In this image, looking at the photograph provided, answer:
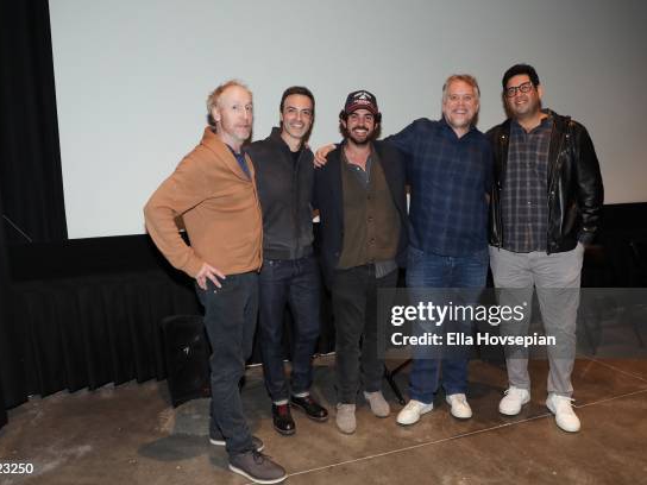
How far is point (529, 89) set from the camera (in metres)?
2.56

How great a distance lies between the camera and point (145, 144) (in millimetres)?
3216

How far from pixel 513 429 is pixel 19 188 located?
10.3ft

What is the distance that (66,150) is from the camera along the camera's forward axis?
10.1ft

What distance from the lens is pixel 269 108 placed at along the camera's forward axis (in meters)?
3.41

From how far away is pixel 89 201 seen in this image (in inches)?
124

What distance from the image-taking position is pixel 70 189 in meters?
3.11

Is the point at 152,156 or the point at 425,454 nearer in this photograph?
the point at 425,454

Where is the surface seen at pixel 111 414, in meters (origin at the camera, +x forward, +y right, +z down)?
(2.97, -1.26, 1.02)

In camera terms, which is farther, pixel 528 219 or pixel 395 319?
pixel 395 319

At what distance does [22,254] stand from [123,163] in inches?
32.1

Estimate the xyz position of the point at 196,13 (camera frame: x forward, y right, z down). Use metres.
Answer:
(3.18, -0.80, -1.45)

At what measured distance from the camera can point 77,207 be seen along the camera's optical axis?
10.3 ft

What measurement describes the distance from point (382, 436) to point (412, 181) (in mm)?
1361

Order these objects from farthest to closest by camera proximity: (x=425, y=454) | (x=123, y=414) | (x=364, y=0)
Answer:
(x=364, y=0), (x=123, y=414), (x=425, y=454)

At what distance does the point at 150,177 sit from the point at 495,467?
2582 mm

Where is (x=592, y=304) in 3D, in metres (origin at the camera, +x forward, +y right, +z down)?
(4.27, 2.25, 0.52)

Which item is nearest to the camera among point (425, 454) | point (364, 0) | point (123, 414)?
point (425, 454)

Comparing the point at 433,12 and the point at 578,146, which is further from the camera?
the point at 433,12

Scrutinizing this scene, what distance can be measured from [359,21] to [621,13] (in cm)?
248

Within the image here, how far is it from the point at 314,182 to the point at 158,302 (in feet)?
4.61

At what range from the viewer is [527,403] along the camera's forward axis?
2994mm

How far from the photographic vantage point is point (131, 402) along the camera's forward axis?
3119mm
